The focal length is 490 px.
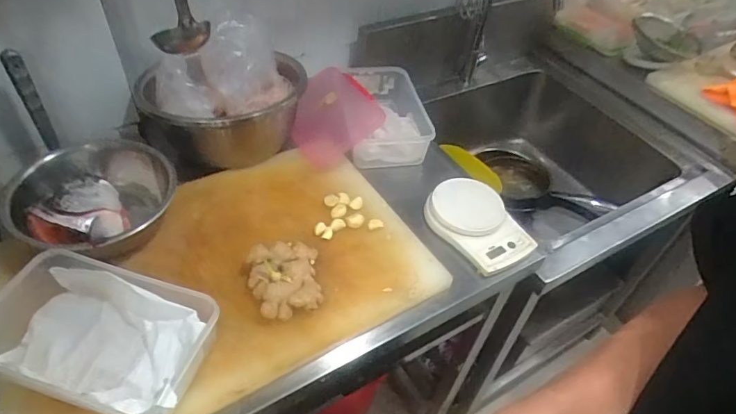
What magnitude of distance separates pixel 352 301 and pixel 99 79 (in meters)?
0.583

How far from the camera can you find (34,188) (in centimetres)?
73.6

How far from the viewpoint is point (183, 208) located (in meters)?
0.806

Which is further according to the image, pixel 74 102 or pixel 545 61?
pixel 545 61

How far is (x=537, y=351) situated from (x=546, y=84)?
30.53 inches

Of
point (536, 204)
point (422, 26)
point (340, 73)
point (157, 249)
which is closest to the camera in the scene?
point (157, 249)

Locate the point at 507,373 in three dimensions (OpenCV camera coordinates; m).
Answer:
(0.394, 0.470, 1.361)

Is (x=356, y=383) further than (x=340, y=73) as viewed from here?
No

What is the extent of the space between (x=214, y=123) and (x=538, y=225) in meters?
0.924

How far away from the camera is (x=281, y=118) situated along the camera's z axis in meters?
0.866

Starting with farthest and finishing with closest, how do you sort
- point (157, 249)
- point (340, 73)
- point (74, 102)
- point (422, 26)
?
point (422, 26) → point (340, 73) → point (74, 102) → point (157, 249)

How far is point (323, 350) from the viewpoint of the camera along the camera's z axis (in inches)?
25.86

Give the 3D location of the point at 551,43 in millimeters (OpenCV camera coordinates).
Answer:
(514, -458, 1374)

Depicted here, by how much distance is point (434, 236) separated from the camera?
2.676 ft

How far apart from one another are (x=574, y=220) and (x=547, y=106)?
36.7 centimetres

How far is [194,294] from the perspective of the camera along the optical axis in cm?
61.1

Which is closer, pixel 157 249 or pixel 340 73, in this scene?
pixel 157 249

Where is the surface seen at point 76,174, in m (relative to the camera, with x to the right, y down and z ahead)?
(-0.468, -0.051, 0.789)

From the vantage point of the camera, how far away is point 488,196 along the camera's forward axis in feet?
2.831

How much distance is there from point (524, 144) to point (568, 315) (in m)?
0.527

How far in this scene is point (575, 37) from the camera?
135.0 centimetres

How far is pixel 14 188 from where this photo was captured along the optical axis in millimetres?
706

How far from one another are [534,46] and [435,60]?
0.365 m
